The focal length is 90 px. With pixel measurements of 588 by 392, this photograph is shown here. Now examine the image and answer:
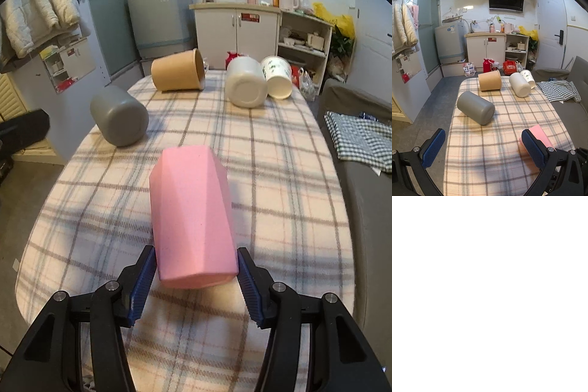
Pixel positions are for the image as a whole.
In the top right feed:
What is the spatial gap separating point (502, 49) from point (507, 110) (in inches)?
62.96

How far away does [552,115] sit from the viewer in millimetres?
298

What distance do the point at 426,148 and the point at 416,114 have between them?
1.229 meters

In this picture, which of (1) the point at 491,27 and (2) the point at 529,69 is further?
(2) the point at 529,69

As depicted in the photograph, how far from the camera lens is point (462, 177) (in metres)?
0.147

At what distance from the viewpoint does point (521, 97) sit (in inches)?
14.86

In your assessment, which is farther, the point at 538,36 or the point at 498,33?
the point at 538,36

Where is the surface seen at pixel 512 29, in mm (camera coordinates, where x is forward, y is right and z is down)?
(1422, 470, -1340)

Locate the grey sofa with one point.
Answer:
(584, 105)

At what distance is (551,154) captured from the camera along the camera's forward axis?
5.5 centimetres

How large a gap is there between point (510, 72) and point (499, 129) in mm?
1560

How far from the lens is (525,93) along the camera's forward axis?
1.183 ft

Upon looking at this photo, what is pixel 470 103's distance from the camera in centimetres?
25.5

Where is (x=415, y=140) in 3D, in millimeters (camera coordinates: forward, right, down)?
(649, -763, 433)

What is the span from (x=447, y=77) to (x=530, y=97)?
68.83 inches

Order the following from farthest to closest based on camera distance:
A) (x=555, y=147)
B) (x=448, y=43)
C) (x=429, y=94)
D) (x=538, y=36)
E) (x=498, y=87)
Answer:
(x=538, y=36) > (x=448, y=43) > (x=429, y=94) > (x=498, y=87) > (x=555, y=147)

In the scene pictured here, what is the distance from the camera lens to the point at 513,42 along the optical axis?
171.4 centimetres

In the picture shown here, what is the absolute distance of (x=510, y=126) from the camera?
0.266 m
